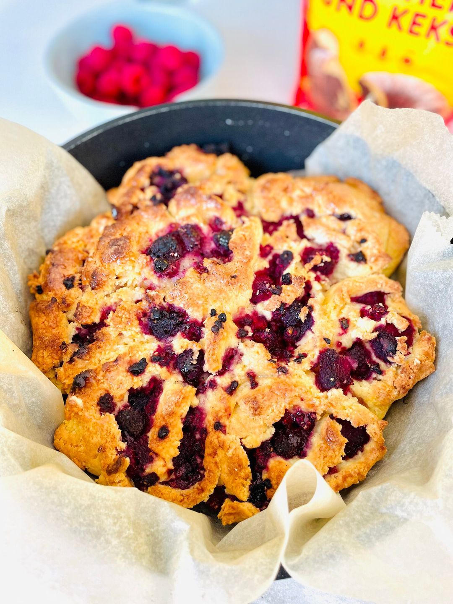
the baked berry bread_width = 21.9 cm
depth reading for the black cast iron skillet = 59.5 cm
